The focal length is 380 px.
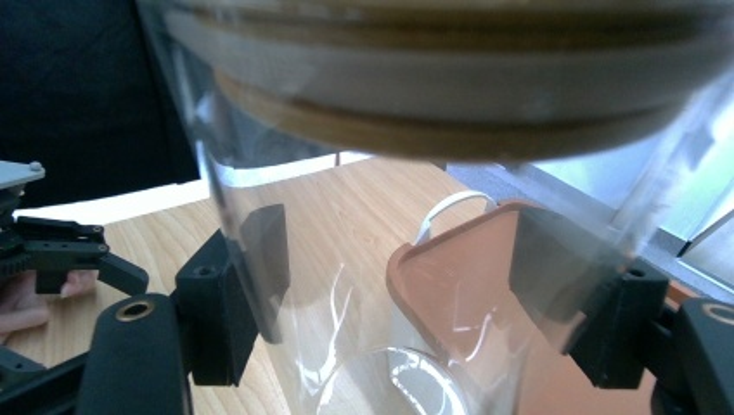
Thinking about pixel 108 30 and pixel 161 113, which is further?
pixel 161 113

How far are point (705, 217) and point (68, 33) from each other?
78.40 inches

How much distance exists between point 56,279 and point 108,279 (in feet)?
0.11

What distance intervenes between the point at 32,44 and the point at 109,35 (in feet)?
0.50

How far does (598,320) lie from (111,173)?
126.0 cm

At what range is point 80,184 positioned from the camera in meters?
1.02

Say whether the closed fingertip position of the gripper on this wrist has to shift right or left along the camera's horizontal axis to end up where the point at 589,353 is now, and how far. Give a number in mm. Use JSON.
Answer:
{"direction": "right", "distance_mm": 38}

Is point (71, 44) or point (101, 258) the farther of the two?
point (71, 44)

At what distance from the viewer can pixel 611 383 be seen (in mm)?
76

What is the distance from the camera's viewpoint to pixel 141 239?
1.322 feet

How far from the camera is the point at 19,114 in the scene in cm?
87.6

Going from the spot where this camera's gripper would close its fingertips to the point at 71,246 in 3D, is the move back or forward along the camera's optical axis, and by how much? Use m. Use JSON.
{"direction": "forward", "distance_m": 0.161}

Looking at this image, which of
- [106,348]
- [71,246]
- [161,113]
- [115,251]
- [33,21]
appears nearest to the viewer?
[106,348]

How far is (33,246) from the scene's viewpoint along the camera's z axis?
0.26m

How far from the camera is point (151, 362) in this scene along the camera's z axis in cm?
5.4

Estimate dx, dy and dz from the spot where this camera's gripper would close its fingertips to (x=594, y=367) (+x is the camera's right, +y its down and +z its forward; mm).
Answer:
(38, 26, -36)

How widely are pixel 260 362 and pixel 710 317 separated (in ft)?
0.97

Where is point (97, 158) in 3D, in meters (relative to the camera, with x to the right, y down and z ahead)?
(-0.735, -0.134, 1.023)

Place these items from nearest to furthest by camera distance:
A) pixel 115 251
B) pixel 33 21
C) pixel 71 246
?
pixel 71 246, pixel 115 251, pixel 33 21

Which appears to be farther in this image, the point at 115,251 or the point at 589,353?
the point at 115,251

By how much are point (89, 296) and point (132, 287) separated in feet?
0.30

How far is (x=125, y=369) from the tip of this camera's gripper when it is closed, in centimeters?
7.5

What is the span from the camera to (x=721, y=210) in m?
1.43

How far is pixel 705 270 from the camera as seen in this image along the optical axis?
1.37 m

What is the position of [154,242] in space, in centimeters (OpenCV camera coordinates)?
(-22.6, 3.8, 40.0)

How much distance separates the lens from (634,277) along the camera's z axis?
70 millimetres

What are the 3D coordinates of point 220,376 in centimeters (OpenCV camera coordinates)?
(-2.9, 3.3, 7.4)
